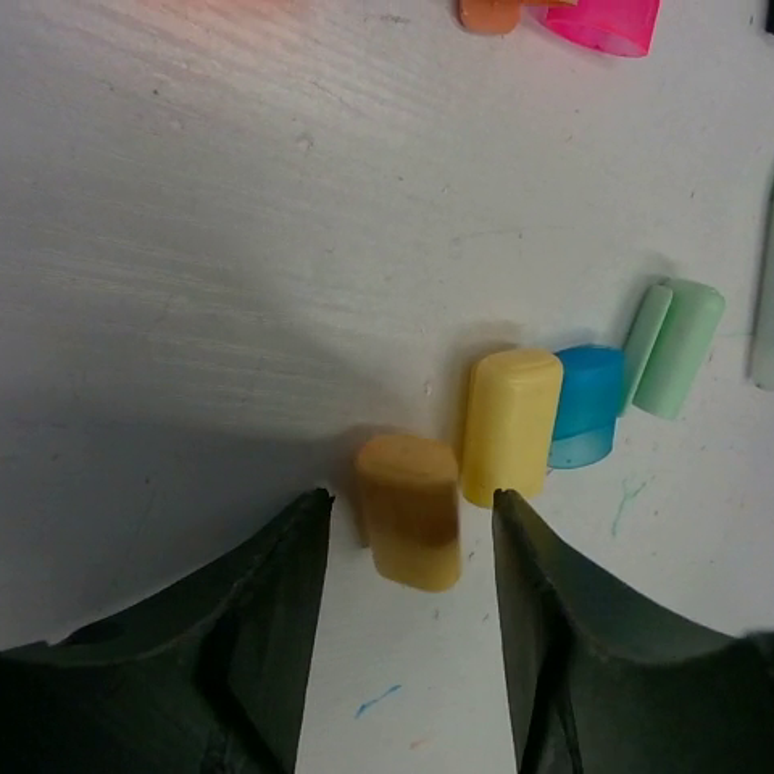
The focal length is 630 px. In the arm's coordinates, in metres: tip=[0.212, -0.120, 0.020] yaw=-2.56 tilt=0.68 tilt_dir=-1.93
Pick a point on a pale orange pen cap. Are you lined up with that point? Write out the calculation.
Pale orange pen cap: at (408, 520)
Spot straight below the gripper: (418, 495)
Error right in the image ≈ -0.003 m
Error up in the image ≈ -0.005 m
Image right, in the arm's axes = (cos(yaw), sin(yaw)) = (cos(-2.56), sin(-2.56)) = (-0.836, -0.549)
Image up, in the arm's axes = (-sin(yaw), cos(yaw)) = (0.549, -0.836)
Move = error right * image right + error up * image up = -0.003 * (-0.836, -0.549) + (-0.005) * (0.549, -0.836) = (0.000, 0.006) m
Target = tip + move = (0.212, -0.120) + (0.000, 0.006) = (0.212, -0.114) m
Length of the move = sqrt(0.000^2 + 0.006^2) = 0.006 m
Lined up (within 0.02 m)? 0.006 < 0.02, so yes
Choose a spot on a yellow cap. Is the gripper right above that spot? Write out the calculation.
Yellow cap: at (511, 428)
Spot straight below the gripper: (418, 495)
Error right in the image ≈ 0.025 m
Error up in the image ≈ 0.012 m
Image right, in the arm's axes = (cos(yaw), sin(yaw)) = (cos(-2.56), sin(-2.56)) = (-0.836, -0.549)
Image up, in the arm's axes = (-sin(yaw), cos(yaw)) = (0.549, -0.836)
Move = error right * image right + error up * image up = 0.025 * (-0.836, -0.549) + 0.012 * (0.549, -0.836) = (-0.014, -0.024) m
Target = tip + move = (0.212, -0.120) + (-0.014, -0.024) = (0.198, -0.144) m
Length of the move = sqrt((-0.014)^2 + (-0.024)^2) = 0.028 m
Lined up (within 0.02 m)? 0.028 >= 0.02, so no
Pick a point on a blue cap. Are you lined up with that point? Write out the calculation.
Blue cap: at (587, 403)
Spot straight below the gripper: (418, 495)
Error right in the image ≈ 0.055 m
Error up in the image ≈ 0.008 m
Image right, in the arm's axes = (cos(yaw), sin(yaw)) = (cos(-2.56), sin(-2.56)) = (-0.836, -0.549)
Image up, in the arm's axes = (-sin(yaw), cos(yaw)) = (0.549, -0.836)
Move = error right * image right + error up * image up = 0.055 * (-0.836, -0.549) + 0.008 * (0.549, -0.836) = (-0.042, -0.037) m
Target = tip + move = (0.212, -0.120) + (-0.042, -0.037) = (0.170, -0.157) m
Length of the move = sqrt((-0.042)^2 + (-0.037)^2) = 0.056 m
Lined up (within 0.02 m)? 0.056 >= 0.02, so no
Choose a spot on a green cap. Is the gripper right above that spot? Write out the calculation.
Green cap: at (669, 345)
Spot straight below the gripper: (418, 495)
Error right in the image ≈ 0.084 m
Error up in the image ≈ 0.020 m
Image right, in the arm's axes = (cos(yaw), sin(yaw)) = (cos(-2.56), sin(-2.56)) = (-0.836, -0.549)
Image up, in the arm's axes = (-sin(yaw), cos(yaw)) = (0.549, -0.836)
Move = error right * image right + error up * image up = 0.084 * (-0.836, -0.549) + 0.020 * (0.549, -0.836) = (-0.059, -0.063) m
Target = tip + move = (0.212, -0.120) + (-0.059, -0.063) = (0.153, -0.183) m
Length of the move = sqrt((-0.059)^2 + (-0.063)^2) = 0.086 m
Lined up (within 0.02 m)? 0.086 >= 0.02, so no
